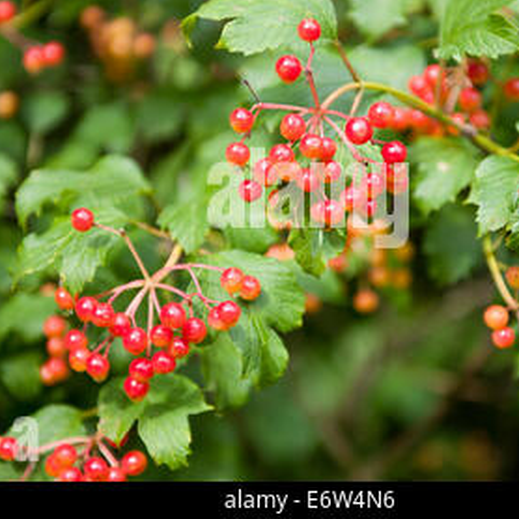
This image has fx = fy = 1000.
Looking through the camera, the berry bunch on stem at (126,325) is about thirty-nine centimetres away.
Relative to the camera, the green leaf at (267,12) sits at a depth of forty centimetres.
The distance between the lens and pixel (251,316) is forty centimetres.
